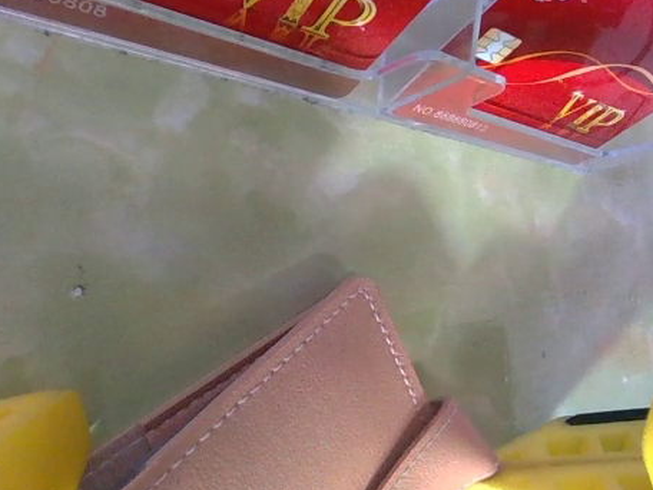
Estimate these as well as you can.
1. i need the depth for the card holder @ <272, 439>
(Unit: inches) Answer in a sentence.
The card holder @ <272, 439> sits 4.2 inches from the camera.
2. How far apart, point to point, are point <513, 7> and the card holder @ <272, 439>? (Unit: inches) Answer in a sentence.
The real-world distance between point <513, 7> and the card holder @ <272, 439> is approximately 3.8 inches.
3. Estimate how far from the lens point <361, 410> is. (Unit: inches) Answer in a sentence.
The image puts point <361, 410> at a depth of 4.8 inches.
